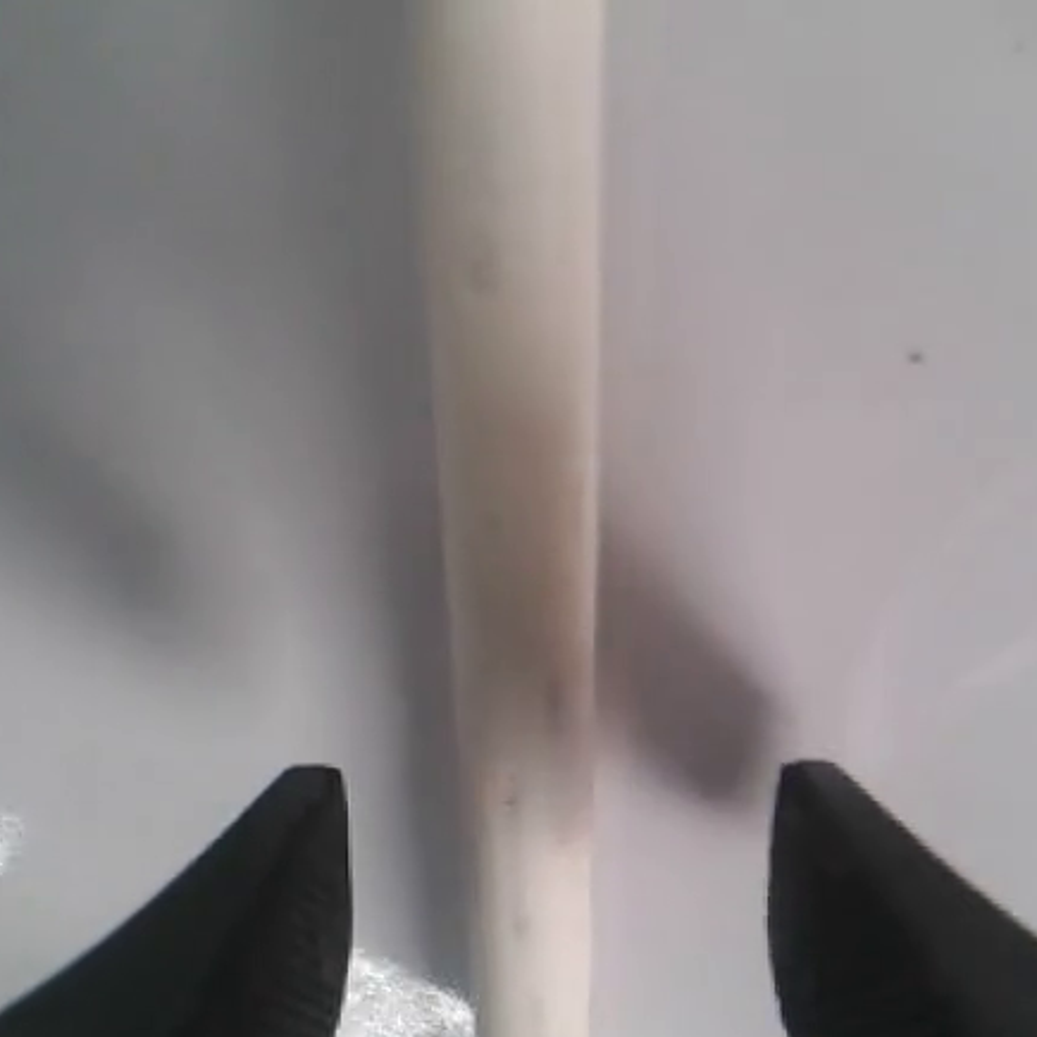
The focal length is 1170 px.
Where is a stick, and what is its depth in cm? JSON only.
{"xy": [520, 477], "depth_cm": 11.0}
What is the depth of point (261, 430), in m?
0.120
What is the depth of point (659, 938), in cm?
14.0
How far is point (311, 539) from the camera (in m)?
0.125
